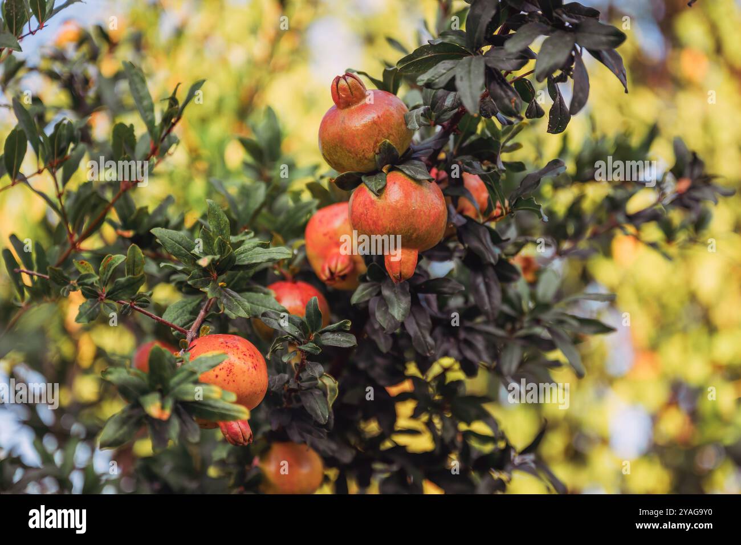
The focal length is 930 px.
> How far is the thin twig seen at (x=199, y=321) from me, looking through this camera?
about 70.6 centimetres
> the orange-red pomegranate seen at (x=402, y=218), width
about 6.9 centimetres
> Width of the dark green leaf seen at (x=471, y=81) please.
about 1.9 centimetres
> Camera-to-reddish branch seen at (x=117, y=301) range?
about 72.0 centimetres
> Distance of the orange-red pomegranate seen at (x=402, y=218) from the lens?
about 70.7 centimetres
